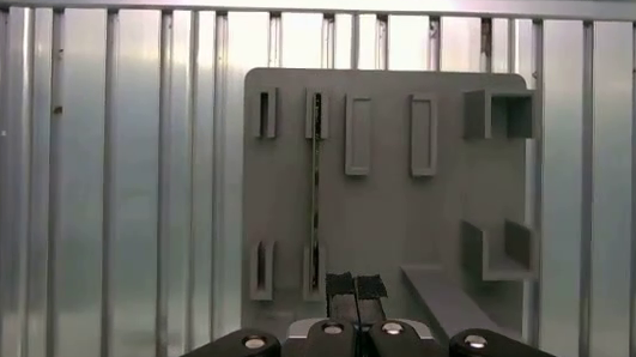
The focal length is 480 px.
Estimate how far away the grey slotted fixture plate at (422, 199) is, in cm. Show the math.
Actual size: about 20.6 cm
Opposite edges: (243, 201), (523, 204)
Apparent size = sqrt((523 - 243)^2 + (204 - 201)^2) = 280 px
Depth = focal length * actual size / apparent size = 480 * 20.6 / 280 = 35.3 cm
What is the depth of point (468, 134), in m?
0.341
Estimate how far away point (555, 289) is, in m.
0.356
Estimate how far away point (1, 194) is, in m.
0.344
